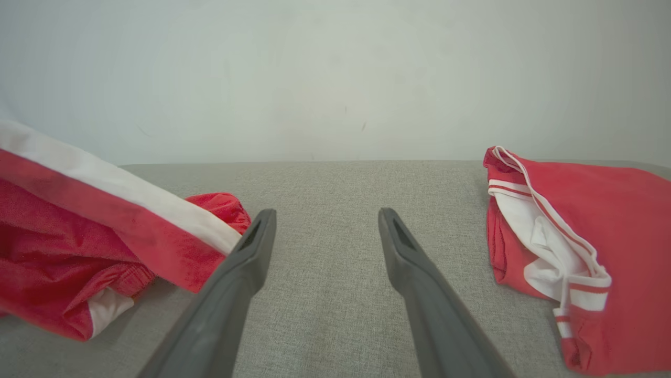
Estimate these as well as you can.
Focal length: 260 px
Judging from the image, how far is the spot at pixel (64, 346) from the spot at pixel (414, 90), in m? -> 0.510 m
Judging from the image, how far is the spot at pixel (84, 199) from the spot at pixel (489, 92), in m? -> 0.502 m
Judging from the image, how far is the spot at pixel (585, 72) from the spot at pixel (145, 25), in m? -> 0.758 m
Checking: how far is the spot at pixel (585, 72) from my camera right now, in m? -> 0.364 m
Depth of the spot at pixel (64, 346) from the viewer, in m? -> 0.178 m
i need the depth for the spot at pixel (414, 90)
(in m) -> 0.436 m
